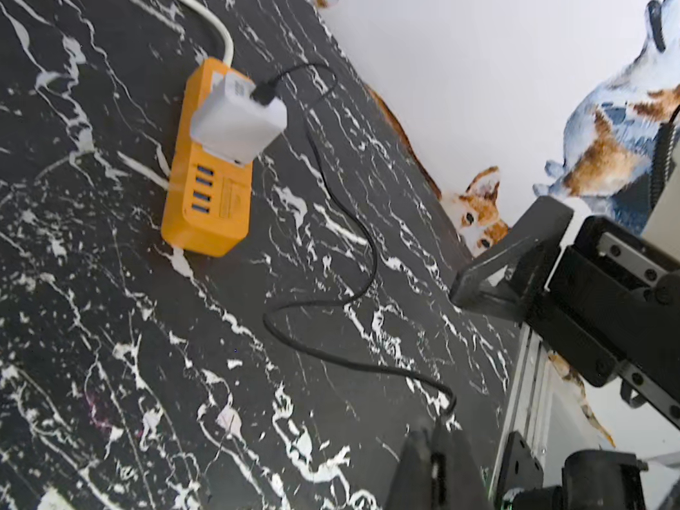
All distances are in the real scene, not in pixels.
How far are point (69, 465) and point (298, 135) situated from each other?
32.0 cm

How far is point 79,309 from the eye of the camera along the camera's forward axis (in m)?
0.297

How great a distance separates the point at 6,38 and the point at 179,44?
12.7 centimetres

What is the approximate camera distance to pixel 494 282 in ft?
0.634

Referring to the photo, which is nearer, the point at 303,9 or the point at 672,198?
the point at 672,198

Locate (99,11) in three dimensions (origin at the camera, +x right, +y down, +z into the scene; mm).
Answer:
(-185, -184, 381)

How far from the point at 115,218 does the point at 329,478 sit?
0.760ft

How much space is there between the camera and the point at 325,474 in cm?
35.6

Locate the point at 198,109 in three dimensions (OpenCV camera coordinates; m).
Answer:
(-0.102, -0.105, 0.351)

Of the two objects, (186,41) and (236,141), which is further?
(186,41)

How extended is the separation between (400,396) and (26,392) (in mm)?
280

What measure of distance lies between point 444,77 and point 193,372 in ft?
1.626

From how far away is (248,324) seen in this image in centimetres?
36.2

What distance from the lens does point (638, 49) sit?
1.526 ft

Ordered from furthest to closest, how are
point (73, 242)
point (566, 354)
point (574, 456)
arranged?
1. point (574, 456)
2. point (73, 242)
3. point (566, 354)

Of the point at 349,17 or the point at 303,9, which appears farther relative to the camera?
the point at 349,17

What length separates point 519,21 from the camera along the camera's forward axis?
1.723 ft

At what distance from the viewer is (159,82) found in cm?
39.4

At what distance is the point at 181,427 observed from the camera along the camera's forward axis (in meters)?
0.307

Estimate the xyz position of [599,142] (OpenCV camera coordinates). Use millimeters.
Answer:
(362, -146, 534)

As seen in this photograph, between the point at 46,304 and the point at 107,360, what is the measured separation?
43mm

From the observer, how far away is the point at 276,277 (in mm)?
395

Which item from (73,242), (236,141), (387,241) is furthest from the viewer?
(387,241)
